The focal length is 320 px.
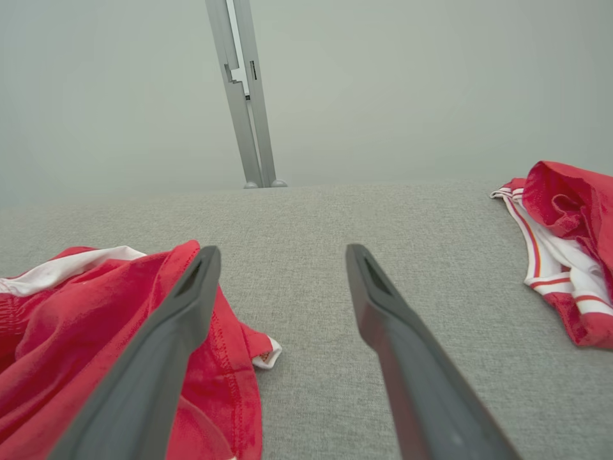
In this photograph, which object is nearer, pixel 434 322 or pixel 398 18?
pixel 434 322

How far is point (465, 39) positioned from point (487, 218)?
419mm

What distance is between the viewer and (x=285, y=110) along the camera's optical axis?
2.203ft

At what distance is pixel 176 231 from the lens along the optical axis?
0.351 meters

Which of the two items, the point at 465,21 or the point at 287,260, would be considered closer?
the point at 287,260

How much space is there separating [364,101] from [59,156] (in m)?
0.799

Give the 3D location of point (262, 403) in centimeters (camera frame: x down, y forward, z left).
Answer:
(10.5, 18.9, 2.7)

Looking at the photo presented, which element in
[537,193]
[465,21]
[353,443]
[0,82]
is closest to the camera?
[353,443]

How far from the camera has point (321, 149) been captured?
2.342 feet

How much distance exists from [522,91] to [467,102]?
0.094m

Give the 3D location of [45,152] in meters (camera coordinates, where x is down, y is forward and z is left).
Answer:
(-0.213, 0.773, 0.712)

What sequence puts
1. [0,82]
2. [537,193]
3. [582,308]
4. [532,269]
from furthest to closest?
[0,82]
[537,193]
[532,269]
[582,308]

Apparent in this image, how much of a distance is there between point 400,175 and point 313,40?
1.103 feet

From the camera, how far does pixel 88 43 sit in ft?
2.014

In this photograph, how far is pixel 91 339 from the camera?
0.159m

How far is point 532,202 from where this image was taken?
0.318 meters

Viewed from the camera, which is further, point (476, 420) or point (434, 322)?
point (434, 322)

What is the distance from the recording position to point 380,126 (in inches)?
26.60

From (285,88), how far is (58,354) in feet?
2.027

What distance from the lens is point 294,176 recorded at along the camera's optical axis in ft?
2.486

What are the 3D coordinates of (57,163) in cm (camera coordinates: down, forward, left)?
(-18.6, 78.9, 68.9)

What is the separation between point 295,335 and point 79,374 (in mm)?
135

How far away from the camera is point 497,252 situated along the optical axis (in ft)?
0.940
